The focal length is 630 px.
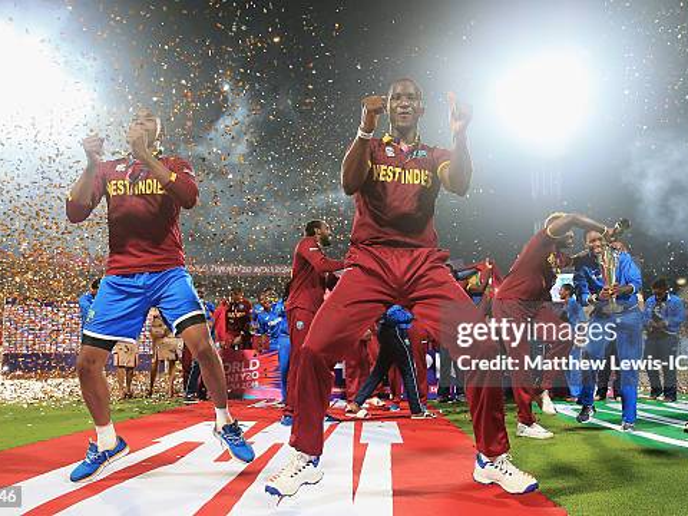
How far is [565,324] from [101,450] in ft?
23.1

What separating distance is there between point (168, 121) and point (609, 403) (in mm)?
8544

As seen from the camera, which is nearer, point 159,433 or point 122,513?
point 122,513

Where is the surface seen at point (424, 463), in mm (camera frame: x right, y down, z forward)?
(595, 1507, 4575)

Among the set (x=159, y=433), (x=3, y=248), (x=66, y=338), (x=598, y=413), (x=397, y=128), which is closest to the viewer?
(x=397, y=128)

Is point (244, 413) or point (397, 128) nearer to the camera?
point (397, 128)

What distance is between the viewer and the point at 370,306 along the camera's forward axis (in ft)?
11.8

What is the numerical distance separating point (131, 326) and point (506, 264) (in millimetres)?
33592

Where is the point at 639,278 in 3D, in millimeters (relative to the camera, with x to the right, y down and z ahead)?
(3151, 221, 6579)

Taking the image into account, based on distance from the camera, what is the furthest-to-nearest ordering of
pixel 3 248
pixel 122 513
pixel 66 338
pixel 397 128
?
1. pixel 66 338
2. pixel 3 248
3. pixel 397 128
4. pixel 122 513

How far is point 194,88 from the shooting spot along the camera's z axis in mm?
10857

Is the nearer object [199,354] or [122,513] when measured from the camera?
[122,513]

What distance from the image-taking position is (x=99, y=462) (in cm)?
402

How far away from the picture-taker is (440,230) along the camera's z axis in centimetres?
2691

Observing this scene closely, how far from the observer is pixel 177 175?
4.37 meters

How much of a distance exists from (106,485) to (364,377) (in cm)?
617

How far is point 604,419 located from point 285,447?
4.40 m

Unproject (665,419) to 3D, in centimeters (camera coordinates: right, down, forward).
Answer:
(393, 197, 754)

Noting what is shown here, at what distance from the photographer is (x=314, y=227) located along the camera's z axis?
23.0 ft

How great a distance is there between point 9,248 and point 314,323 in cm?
934

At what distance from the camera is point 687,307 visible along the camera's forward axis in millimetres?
24613

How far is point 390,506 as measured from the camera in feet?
10.5

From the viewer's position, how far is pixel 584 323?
10.0m
